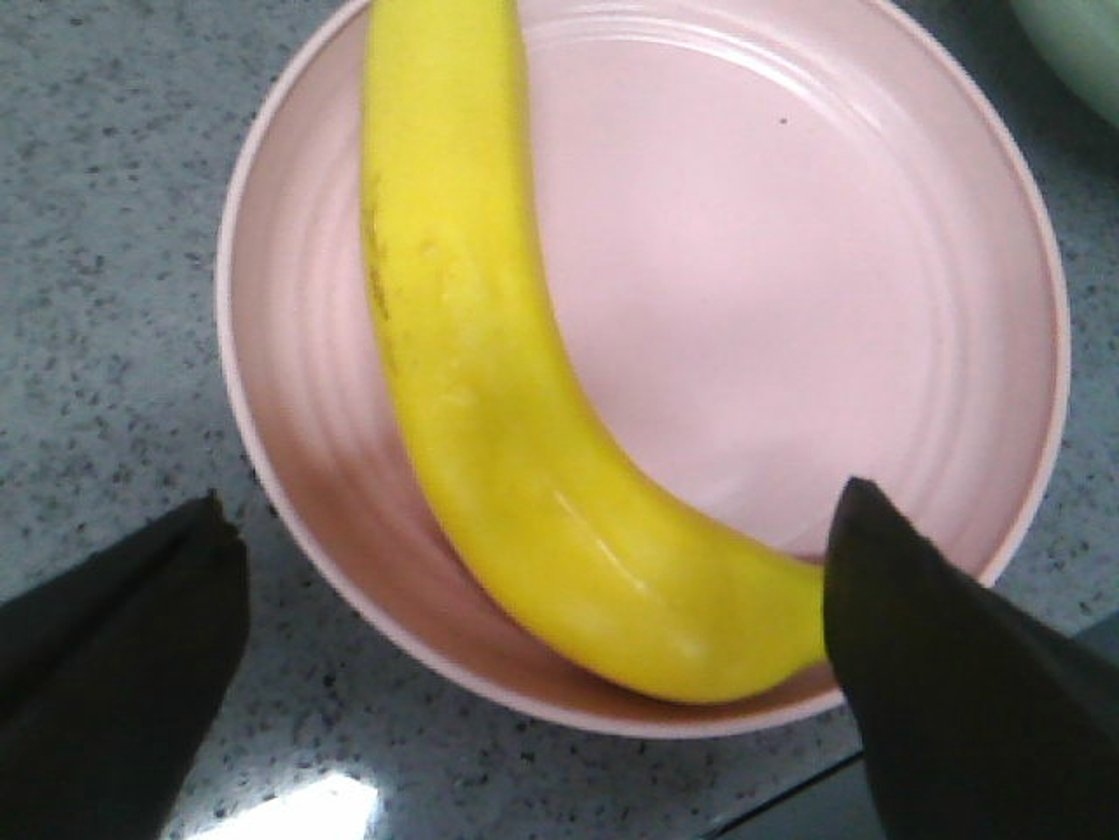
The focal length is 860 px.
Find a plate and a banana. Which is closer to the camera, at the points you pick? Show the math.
Plate: pixel (787, 298), depth ≈ 22.4 cm
Banana: pixel (471, 350), depth ≈ 17.0 cm
Comparison: 17.0 < 22.4
Closer to the camera: banana
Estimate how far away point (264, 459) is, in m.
0.174
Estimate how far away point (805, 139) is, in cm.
23.5
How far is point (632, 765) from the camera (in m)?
0.192
